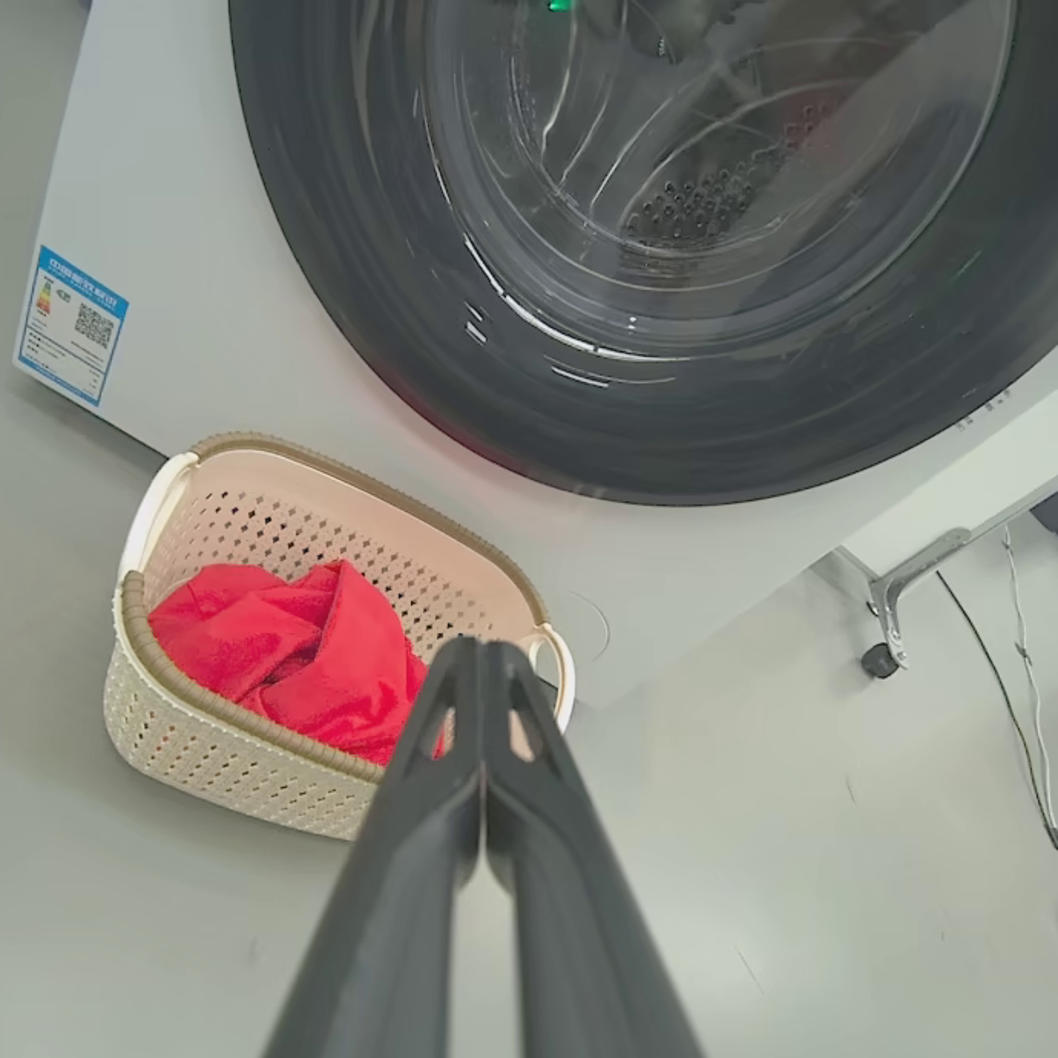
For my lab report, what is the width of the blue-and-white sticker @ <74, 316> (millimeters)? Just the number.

67

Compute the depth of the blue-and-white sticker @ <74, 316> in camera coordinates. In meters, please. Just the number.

0.510

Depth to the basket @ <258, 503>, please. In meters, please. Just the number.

0.515

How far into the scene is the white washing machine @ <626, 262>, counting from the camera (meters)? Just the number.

0.463

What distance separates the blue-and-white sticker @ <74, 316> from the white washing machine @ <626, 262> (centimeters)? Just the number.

37.0

